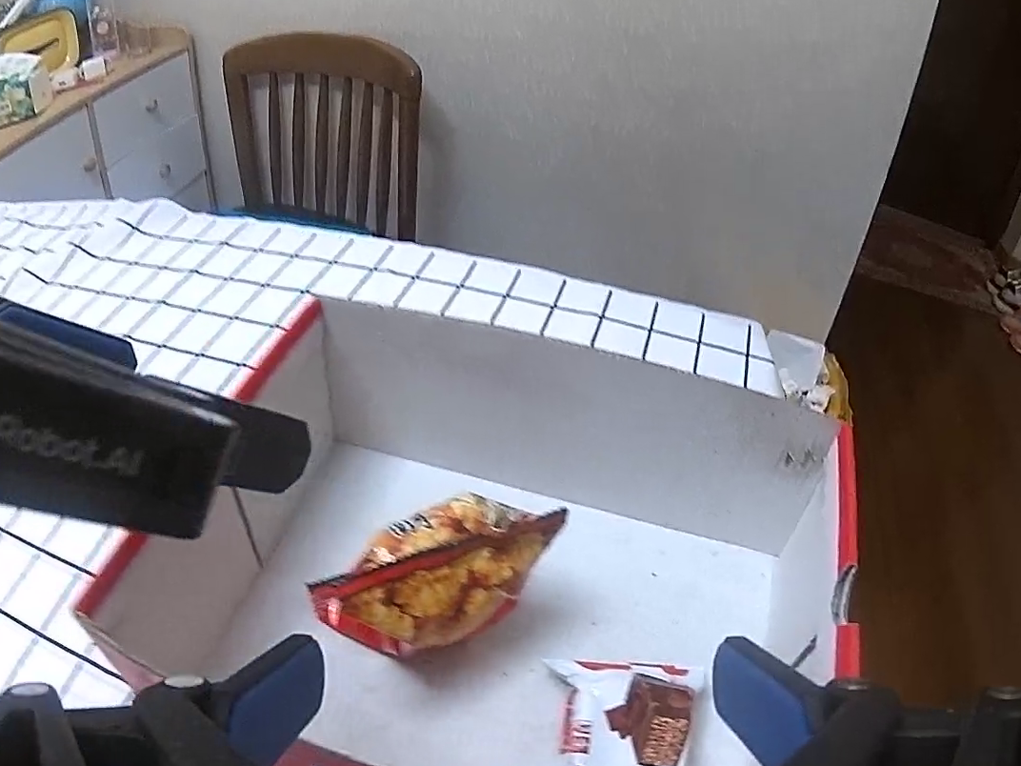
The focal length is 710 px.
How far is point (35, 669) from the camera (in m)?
0.301
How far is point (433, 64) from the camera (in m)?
1.038
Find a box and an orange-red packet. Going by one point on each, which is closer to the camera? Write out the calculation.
Box: pixel (708, 499), depth ≈ 36.9 cm
Orange-red packet: pixel (443, 573), depth ≈ 28.4 cm
Comparison: 28.4 < 36.9
Closer to the camera: orange-red packet
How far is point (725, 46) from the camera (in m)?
0.918
